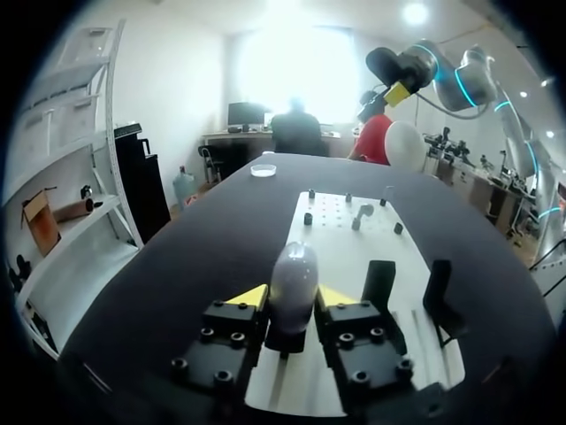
Depth of the smooth pale oval earbud case at column 294, row 270 from the viewer?
A: 0.12 m
B: 0.06 m
C: 0.08 m
D: 0.17 m

C

Tell me the distance from the camera to the spot at pixel column 297, row 301.
A: 0.08 m
B: 0.84 m
C: 0.18 m
D: 0.38 m

A

Tell me the distance from the viewpoint to the spot at pixel column 254, row 140.
A: 14.48 m
B: 2.24 m
C: 4.17 m
D: 7.78 m

B

How far do you reckon the spot at pixel column 149, row 256 is from the spot at pixel column 297, row 301?
A: 0.19 m
B: 0.13 m

A

How far does the spot at pixel column 149, row 256 lie from the point of view of this shot?
A: 0.70 m
B: 0.17 m
C: 0.35 m
D: 1.42 m

B

